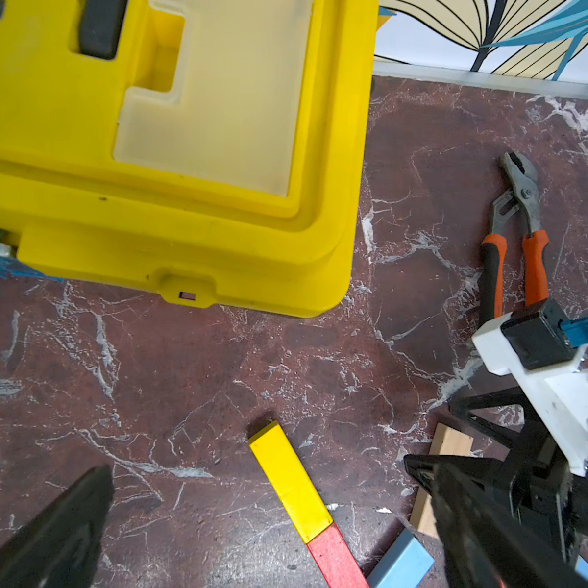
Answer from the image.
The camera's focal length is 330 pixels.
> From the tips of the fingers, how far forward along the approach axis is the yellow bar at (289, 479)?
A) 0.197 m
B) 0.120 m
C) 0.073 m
B
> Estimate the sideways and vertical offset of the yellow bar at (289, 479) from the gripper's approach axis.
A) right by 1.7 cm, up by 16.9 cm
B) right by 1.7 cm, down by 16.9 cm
B
